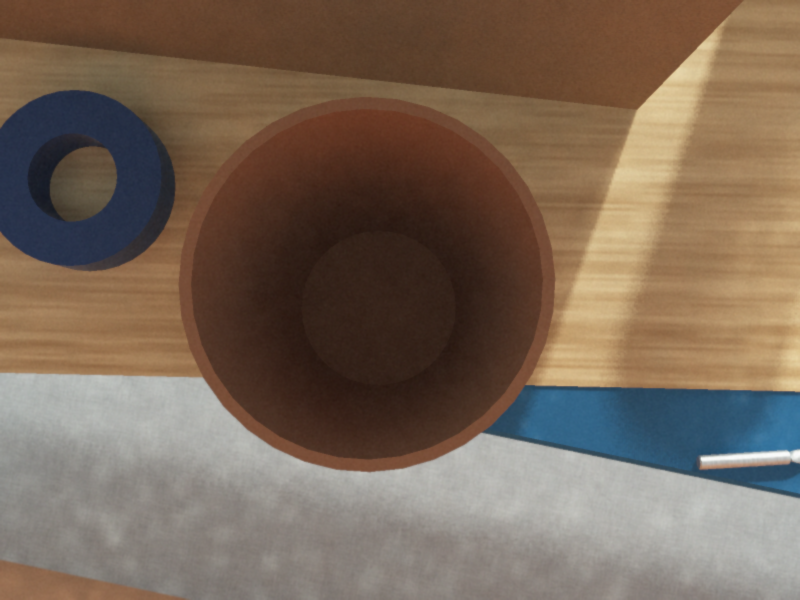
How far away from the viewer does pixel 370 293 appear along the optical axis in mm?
312

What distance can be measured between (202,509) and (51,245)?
771mm

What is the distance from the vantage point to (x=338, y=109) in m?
0.204

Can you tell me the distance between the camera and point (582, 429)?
31.3 centimetres

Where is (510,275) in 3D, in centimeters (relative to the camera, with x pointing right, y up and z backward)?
(3.0, 0.7, -23.0)

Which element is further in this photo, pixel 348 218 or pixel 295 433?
pixel 348 218

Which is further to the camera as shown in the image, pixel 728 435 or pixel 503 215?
pixel 728 435

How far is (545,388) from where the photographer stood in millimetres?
314

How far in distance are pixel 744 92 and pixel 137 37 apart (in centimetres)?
22.9

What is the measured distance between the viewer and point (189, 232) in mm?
202

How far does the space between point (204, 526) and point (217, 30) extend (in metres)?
0.827

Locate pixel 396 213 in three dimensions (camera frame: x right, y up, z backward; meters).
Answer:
(-0.001, 0.030, -0.288)

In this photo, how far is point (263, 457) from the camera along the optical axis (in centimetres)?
101.4

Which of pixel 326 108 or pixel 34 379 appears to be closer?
pixel 326 108

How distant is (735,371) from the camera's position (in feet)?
1.029

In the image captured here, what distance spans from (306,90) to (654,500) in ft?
2.742

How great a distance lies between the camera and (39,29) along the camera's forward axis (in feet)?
1.008
